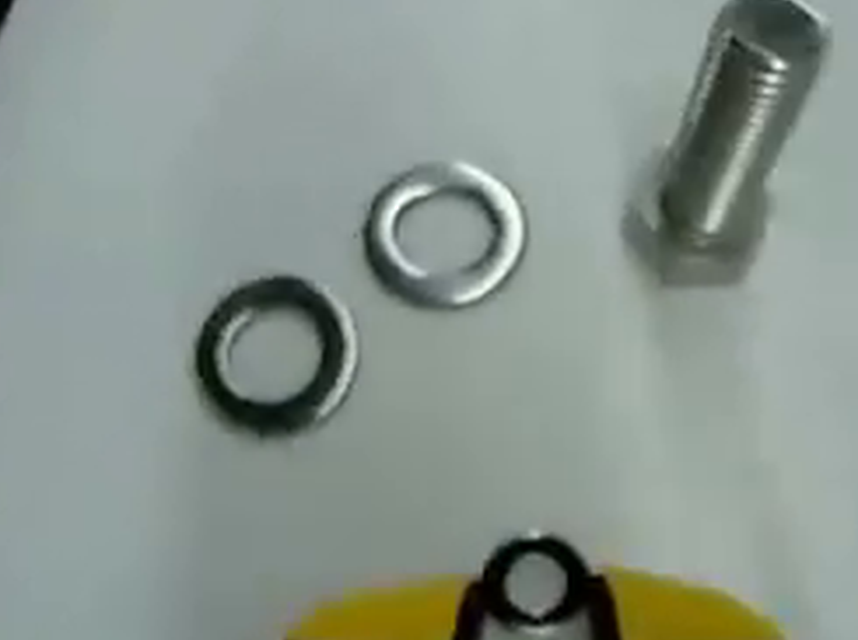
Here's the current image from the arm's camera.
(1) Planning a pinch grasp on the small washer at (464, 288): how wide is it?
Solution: approximately 1.4 inches
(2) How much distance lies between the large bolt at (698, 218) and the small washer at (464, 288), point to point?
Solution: approximately 2.0 inches
